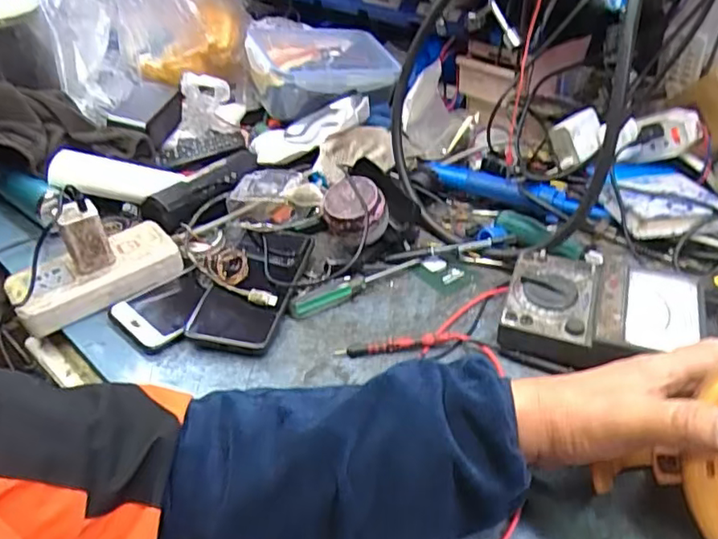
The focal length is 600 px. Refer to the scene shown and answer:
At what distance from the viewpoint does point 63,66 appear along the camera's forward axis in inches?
31.87

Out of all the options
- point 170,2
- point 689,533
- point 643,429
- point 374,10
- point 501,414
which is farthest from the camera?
point 374,10

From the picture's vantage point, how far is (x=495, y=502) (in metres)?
0.35

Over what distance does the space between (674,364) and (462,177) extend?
15.40 inches

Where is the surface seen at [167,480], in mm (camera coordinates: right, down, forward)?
(-106, 118, 343)

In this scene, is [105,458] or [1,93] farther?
[1,93]

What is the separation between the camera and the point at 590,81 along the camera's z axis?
0.76 metres

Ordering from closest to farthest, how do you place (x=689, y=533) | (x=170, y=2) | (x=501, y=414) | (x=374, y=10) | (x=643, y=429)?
1. (x=643, y=429)
2. (x=501, y=414)
3. (x=689, y=533)
4. (x=170, y=2)
5. (x=374, y=10)

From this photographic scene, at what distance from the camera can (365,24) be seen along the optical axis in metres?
0.88

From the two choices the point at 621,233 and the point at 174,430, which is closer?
the point at 174,430

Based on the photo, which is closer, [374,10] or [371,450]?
[371,450]

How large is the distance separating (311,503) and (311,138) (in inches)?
18.72

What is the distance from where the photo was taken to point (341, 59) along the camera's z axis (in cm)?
81.8

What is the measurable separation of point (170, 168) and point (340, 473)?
1.662 feet

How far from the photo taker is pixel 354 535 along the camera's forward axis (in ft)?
1.15

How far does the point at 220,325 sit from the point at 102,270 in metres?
0.13

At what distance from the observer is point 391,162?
2.350ft

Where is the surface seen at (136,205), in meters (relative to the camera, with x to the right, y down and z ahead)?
(-0.249, -0.072, 0.694)

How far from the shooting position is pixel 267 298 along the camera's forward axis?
0.56m

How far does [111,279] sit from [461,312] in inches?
12.96

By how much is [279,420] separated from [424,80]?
20.72 inches

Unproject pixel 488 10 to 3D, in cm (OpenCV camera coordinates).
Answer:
(14.1, -28.0, 64.7)

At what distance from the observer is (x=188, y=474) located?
0.35 m
